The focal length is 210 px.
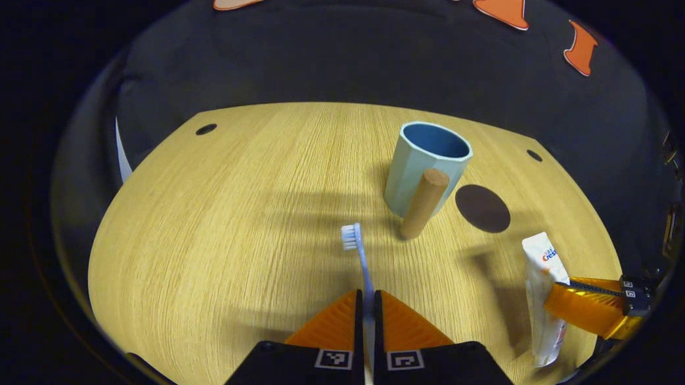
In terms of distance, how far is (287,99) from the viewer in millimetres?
483

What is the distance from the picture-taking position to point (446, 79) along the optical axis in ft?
1.255

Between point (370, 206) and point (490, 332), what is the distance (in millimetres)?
204

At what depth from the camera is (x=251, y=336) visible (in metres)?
0.125

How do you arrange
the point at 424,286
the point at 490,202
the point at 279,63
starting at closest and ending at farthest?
the point at 424,286
the point at 490,202
the point at 279,63

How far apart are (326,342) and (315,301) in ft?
0.283

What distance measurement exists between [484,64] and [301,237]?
0.549m

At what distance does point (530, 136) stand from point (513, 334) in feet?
2.203

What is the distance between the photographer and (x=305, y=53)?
0.362 metres

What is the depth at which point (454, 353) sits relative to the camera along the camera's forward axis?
2.03 inches

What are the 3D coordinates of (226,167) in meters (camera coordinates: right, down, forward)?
(-0.175, -0.044, 0.279)

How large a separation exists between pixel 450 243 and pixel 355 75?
0.436m

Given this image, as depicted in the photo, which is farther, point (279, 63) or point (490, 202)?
point (279, 63)

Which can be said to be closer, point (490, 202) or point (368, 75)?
point (490, 202)

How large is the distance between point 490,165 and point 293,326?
398 mm

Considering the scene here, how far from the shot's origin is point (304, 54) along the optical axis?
0.365m

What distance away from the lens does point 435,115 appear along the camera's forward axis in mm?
452

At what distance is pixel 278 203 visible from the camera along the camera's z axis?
230 millimetres

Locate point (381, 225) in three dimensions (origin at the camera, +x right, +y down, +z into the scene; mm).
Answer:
(40, 39, 213)

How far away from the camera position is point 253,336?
12.5 centimetres

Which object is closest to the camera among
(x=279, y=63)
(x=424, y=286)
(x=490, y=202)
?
(x=424, y=286)

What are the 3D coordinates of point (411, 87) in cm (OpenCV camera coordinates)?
(15.4, -28.8, 42.4)

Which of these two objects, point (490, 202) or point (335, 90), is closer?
point (490, 202)
